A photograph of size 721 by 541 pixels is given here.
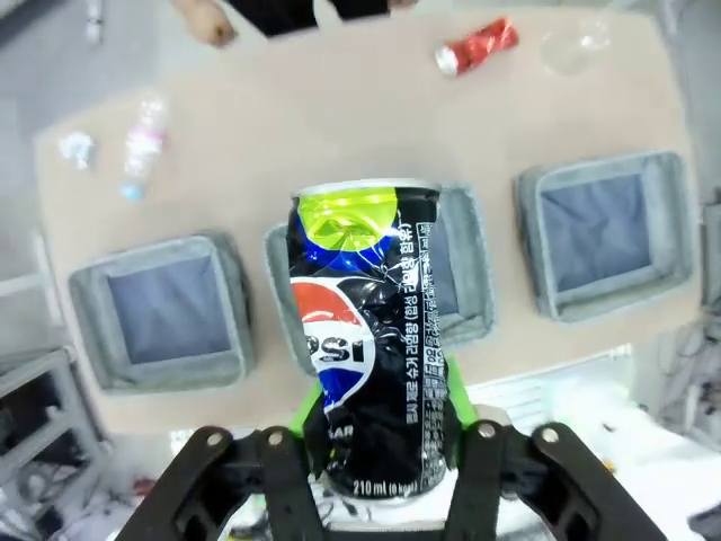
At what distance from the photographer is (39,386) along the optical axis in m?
1.349

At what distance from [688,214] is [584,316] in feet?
0.838

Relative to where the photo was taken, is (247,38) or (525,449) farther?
(247,38)

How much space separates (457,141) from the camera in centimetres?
56.9

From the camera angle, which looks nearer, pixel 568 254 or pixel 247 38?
pixel 568 254

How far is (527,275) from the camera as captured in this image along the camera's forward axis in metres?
0.600

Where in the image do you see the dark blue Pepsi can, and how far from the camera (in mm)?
[365, 327], 118 mm

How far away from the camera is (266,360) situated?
2.063 ft

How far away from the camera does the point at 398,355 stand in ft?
0.391

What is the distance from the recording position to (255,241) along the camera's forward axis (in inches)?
23.52

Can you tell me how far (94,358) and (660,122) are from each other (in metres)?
1.056

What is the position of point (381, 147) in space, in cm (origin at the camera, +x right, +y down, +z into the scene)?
(2.3, -18.7, 57.2)

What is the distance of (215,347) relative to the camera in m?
0.622

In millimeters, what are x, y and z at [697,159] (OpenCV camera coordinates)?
(1556, -548, 1402)

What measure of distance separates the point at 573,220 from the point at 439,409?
560 mm

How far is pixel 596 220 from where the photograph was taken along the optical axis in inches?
22.73

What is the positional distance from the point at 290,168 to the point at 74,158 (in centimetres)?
40.8

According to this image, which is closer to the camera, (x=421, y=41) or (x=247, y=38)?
(x=421, y=41)
